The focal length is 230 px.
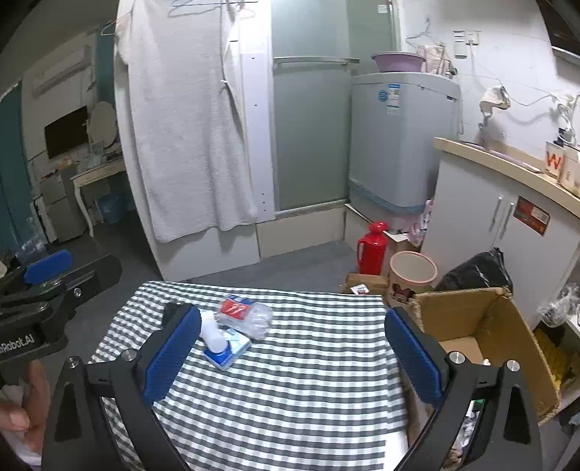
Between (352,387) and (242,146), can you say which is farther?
(242,146)

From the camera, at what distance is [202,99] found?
2.809 ft

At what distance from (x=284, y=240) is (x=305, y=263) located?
19.4cm

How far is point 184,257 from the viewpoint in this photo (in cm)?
123.0

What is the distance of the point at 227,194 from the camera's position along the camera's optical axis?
1114mm

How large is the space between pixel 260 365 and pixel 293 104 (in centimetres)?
117.0

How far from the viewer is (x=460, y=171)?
2.373ft

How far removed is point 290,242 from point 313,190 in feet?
1.17

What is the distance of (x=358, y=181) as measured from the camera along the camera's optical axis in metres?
1.25

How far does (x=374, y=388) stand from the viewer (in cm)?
28.3

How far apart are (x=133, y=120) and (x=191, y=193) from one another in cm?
46.7

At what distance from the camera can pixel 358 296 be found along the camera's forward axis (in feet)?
1.50

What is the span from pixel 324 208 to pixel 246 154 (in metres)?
0.59

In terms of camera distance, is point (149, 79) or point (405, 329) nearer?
point (405, 329)

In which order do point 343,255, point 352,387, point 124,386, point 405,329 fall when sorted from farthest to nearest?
point 343,255 → point 352,387 → point 405,329 → point 124,386

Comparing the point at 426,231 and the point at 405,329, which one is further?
the point at 426,231

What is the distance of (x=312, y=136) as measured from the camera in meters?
1.21

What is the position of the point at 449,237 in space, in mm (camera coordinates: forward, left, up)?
(853, -697, -3)

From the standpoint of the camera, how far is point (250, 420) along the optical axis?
0.829ft

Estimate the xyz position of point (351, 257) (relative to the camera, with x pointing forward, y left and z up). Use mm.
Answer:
(1421, -383, -139)

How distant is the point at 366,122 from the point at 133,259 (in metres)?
1.84

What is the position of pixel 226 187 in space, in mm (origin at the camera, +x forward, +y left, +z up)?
(1092, 309, 233)

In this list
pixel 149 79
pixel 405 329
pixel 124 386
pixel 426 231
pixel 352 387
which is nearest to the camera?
pixel 124 386
